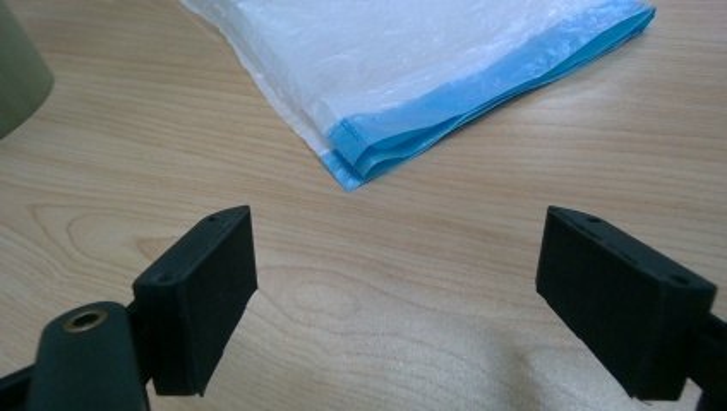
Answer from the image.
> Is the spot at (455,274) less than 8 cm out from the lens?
no
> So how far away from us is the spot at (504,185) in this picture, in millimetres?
160 mm
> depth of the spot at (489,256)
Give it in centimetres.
13.9 cm
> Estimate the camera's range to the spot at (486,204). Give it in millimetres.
155 mm
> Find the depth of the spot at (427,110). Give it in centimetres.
18.8 cm
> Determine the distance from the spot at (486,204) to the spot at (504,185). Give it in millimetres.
14 mm
